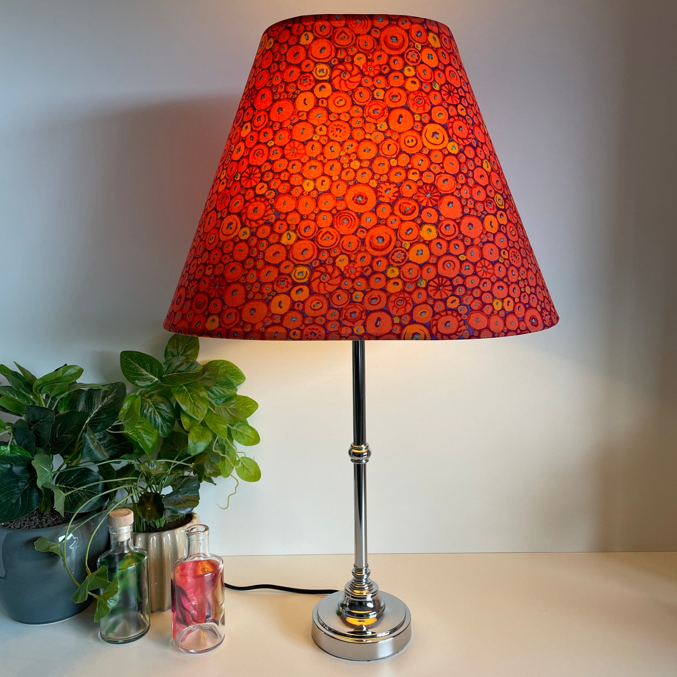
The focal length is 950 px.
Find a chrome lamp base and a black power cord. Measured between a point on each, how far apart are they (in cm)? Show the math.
Chrome lamp base: pixel (361, 598), depth ≈ 103.8 cm
Black power cord: pixel (279, 587), depth ≈ 114.1 cm
Gap across the image ≈ 9.8 cm
Depth gap = 114.1 - 103.8 = 10.3 cm
Total distance = √(gap across the image² + depth gap²) = √(9.8² + 10.3²) = 14.2 cm
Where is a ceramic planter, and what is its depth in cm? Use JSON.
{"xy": [163, 560], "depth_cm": 108.7}
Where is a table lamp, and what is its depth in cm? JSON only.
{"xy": [359, 232], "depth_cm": 85.6}
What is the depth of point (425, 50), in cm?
89.7
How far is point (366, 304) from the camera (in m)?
0.843
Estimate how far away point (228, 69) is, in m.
1.166
